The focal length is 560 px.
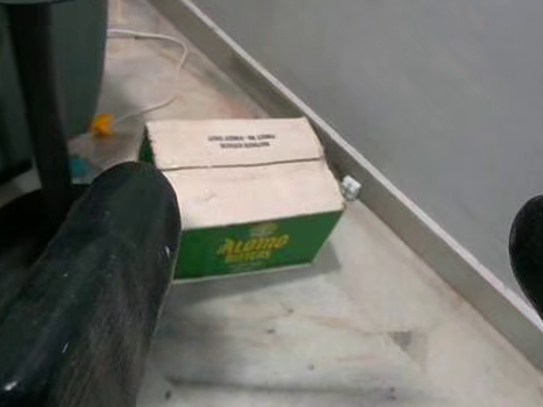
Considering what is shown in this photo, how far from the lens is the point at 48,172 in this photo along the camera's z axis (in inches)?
27.49

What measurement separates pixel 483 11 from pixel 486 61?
2.83 inches

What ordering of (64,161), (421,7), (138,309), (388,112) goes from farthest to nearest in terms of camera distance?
(388,112), (421,7), (64,161), (138,309)

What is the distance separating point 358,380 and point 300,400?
0.103 meters

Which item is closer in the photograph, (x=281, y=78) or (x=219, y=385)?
(x=219, y=385)

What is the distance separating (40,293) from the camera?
0.214 ft

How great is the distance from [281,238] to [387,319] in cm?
24.8

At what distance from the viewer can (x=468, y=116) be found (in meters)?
0.826

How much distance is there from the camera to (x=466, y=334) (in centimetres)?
96.6

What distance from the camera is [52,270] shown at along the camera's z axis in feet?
0.225

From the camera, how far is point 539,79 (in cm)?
71.9

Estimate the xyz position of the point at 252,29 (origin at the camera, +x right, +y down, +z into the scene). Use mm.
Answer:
(-38, -347, 1088)

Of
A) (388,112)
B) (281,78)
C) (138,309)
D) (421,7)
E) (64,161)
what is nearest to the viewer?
(138,309)

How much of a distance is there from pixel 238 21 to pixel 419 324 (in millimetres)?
682

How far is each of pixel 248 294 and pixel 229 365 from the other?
0.120m

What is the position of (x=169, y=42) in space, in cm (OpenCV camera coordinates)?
(-22.4, -35.5, 122.1)

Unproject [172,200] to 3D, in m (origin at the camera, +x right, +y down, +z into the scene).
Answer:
(-0.017, -0.001, 0.097)

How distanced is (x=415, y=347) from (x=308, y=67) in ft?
1.770

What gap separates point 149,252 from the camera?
0.084 m

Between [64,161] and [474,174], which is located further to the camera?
[474,174]

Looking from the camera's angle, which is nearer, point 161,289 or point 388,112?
point 161,289

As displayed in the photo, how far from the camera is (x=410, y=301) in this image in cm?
98.0

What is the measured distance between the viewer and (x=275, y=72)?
1.102 metres
